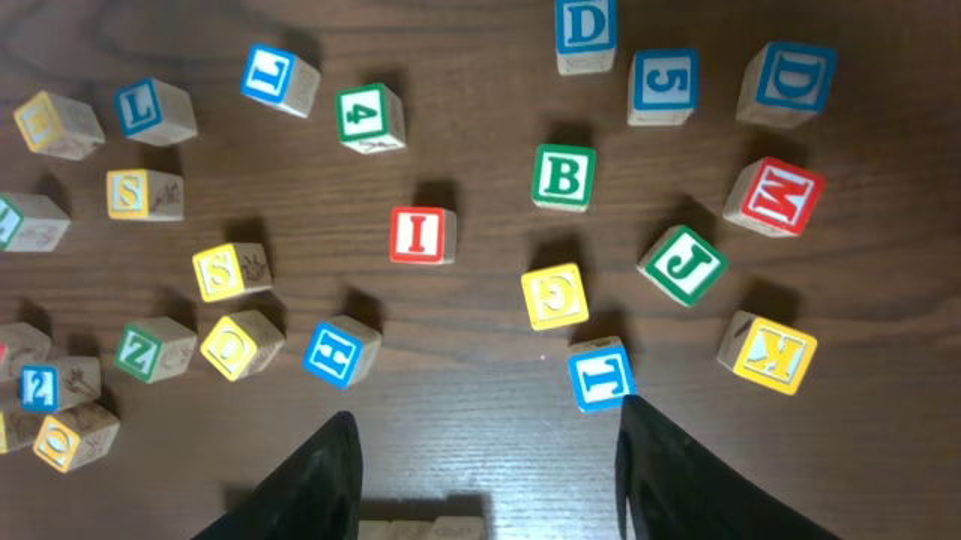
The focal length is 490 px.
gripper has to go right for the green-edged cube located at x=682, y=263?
yep
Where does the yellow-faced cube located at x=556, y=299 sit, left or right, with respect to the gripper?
To line up with the yellow-faced cube located at x=556, y=299, the gripper must shift right.
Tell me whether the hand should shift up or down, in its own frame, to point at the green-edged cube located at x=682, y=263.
In the gripper frame, pointing straight at the green-edged cube located at x=682, y=263 requires the gripper to move down.
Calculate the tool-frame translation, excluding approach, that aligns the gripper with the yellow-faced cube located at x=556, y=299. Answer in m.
The sideways and vertical offset from the gripper's axis to the yellow-faced cube located at x=556, y=299 is 0.041 meters to the right and 0.050 meters down.
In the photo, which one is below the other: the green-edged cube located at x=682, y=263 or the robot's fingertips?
The robot's fingertips appear below the green-edged cube located at x=682, y=263 in the photo.
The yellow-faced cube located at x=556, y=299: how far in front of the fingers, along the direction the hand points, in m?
The forward distance from the fingertips along the tool axis to the yellow-faced cube located at x=556, y=299 is 0.153 meters.
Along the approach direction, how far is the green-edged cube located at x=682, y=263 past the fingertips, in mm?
Ignoring sideways offset, the green-edged cube located at x=682, y=263 is ahead of the fingertips along the gripper's pointing direction by 150 millimeters.
